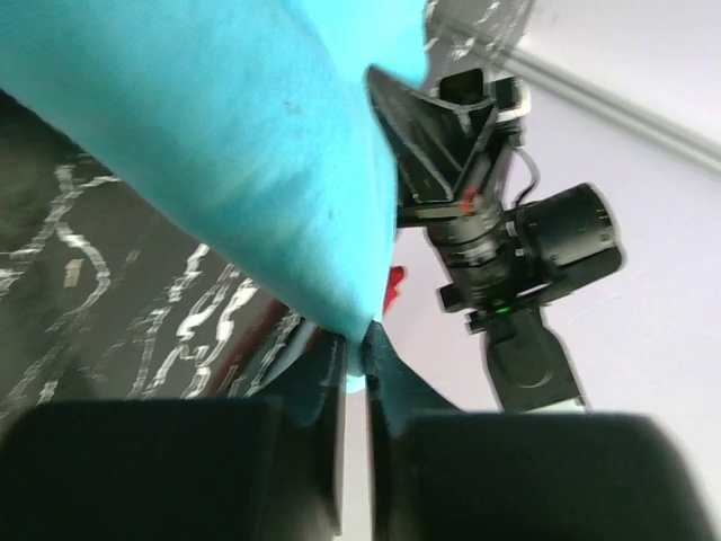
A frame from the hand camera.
So how far away from us is point (414, 186) in this picture?
That's 249 mm.

depth from camera for point (450, 349)
Point (450, 349) sits about 690 mm away.

Is point (436, 362) more than 400 mm from where the picture was taken?
Yep.

please estimate depth for point (55, 232)
Approximately 133 mm.

59 mm: is point (327, 407) farther than that from the camera?
Yep.

Determine whether point (517, 373) or point (648, 83) is closer to the camera.
I'd say point (517, 373).

How far is point (55, 232) to point (414, 186)?
Best guess: 173 mm.

